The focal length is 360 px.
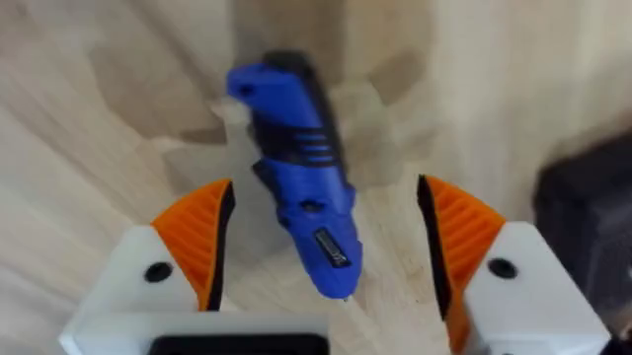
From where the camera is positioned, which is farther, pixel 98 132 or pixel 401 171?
pixel 401 171

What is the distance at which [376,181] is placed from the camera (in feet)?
0.936

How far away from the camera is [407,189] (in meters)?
0.300

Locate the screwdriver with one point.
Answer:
(300, 197)

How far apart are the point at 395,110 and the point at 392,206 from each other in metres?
0.094

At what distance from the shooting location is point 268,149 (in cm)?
19.7

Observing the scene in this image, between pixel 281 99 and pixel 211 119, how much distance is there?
0.063 m

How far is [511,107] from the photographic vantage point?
10.72 inches

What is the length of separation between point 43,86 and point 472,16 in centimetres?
24.0

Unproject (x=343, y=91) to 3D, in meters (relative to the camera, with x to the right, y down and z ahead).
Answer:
(0.014, -0.051, 0.228)

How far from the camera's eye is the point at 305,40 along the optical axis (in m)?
0.202

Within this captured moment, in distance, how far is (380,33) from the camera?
0.687 feet

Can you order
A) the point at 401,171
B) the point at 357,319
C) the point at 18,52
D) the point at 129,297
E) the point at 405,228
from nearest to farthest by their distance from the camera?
the point at 129,297, the point at 18,52, the point at 401,171, the point at 405,228, the point at 357,319

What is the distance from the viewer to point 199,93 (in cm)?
20.6

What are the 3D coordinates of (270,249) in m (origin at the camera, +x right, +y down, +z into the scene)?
(-0.042, 0.065, 0.301)

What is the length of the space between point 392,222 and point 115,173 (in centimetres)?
21.9

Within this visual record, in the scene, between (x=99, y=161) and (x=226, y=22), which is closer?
(x=226, y=22)

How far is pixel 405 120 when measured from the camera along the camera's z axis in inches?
10.04
